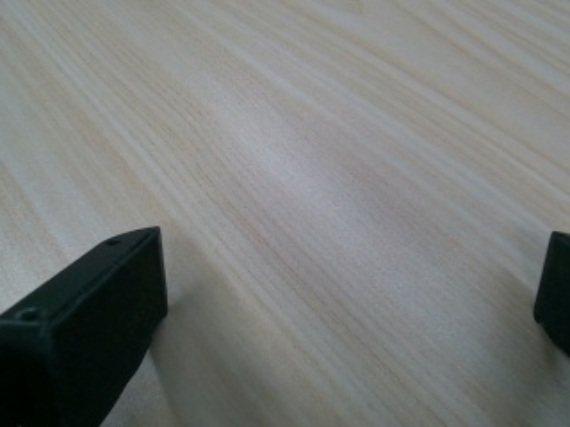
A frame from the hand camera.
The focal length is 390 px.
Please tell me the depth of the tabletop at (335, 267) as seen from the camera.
It's 102 mm away.
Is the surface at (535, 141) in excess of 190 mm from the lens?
no
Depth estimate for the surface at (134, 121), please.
Roughly 129 mm.
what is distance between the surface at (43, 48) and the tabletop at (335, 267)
Looks like 136 mm.
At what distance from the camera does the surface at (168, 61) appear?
About 141 mm.
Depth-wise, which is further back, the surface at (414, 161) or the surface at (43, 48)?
The farther one is the surface at (43, 48).
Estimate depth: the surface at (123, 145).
About 125 mm from the camera.
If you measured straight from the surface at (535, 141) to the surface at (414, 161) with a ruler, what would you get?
It comes to 40 mm.
